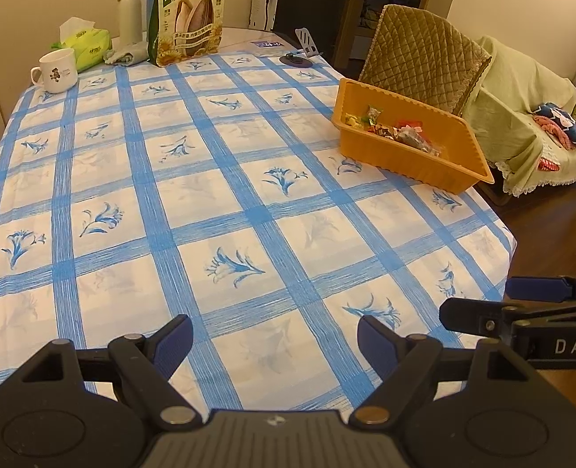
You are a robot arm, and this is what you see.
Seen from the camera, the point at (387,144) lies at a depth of 455 mm.
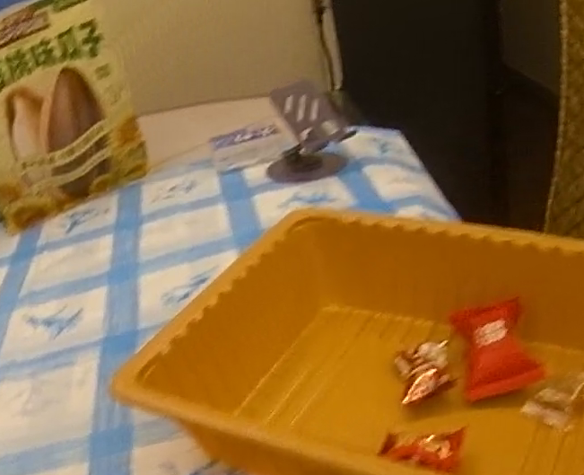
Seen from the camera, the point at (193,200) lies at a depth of 699 mm.
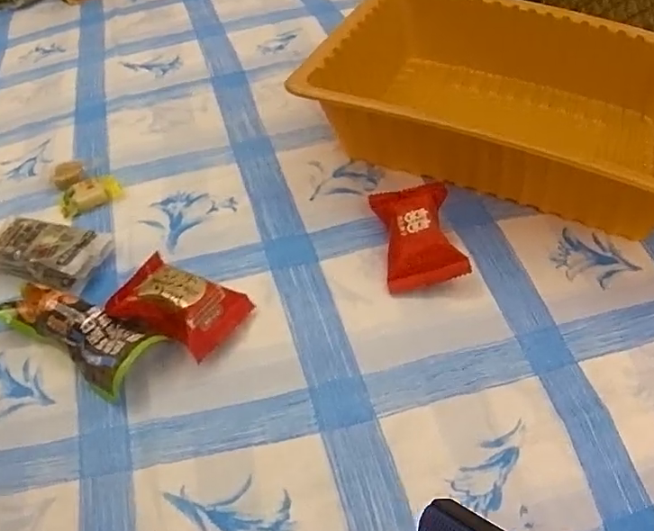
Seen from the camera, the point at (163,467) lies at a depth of 305 mm.
